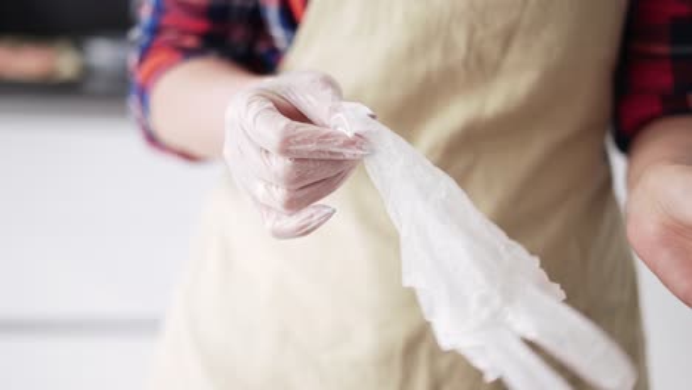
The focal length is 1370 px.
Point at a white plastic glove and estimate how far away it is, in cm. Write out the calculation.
Position in the image: (290, 149)
Edge pixels: (284, 74), (296, 235)
Size in pixels = sqrt((296 - 284)**2 + (235 - 74)**2) = 161 px
Actual size ~ 10.0 cm
Depth = focal length * actual size / size in pixels = 1370 * 10.0 / 161 = 85.1 cm
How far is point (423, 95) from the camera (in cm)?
96.0
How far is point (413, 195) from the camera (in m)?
0.849
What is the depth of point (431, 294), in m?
0.850
